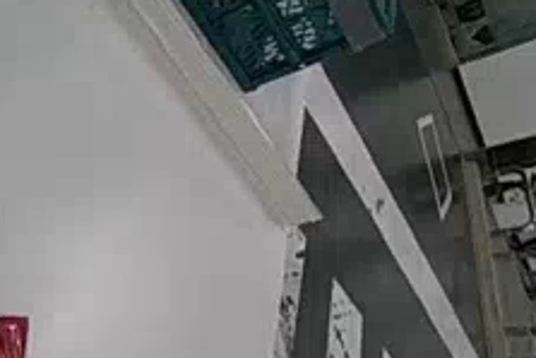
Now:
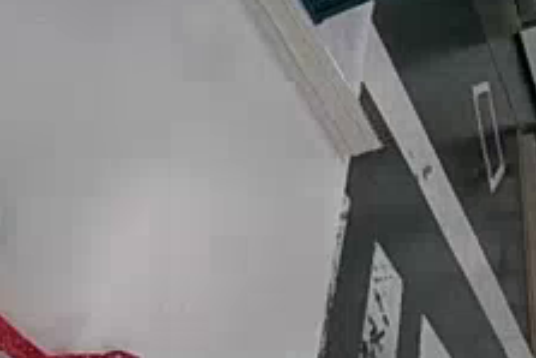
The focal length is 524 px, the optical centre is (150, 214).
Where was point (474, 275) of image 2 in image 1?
[431, 303]
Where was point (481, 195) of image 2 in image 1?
[432, 222]
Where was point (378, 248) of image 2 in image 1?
[336, 285]
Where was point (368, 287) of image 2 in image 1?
[328, 324]
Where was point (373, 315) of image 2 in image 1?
[335, 353]
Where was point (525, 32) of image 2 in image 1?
[462, 66]
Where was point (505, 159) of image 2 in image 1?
[452, 187]
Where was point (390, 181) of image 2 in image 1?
[345, 218]
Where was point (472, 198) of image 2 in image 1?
[423, 224]
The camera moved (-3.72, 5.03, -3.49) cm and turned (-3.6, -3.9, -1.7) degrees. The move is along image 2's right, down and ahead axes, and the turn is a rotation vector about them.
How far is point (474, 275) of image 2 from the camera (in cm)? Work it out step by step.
In image 1: (431, 303)
Lens distortion: small
Corrected for the turn = (431, 303) rotated by (3.6, 3.9, 1.7) degrees = (473, 281)
Shift in y = 281 - 275 = 6 px, too small to triangulate
Depth by eye ~ 412.5 cm
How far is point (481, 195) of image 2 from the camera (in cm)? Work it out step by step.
In image 1: (432, 222)
Lens distortion: small
Corrected for the turn = (432, 222) rotated by (3.6, 3.9, 1.7) degrees = (480, 198)
Shift in y = 198 - 195 = 3 px, too small to triangulate
Depth by eye ~ 480.8 cm
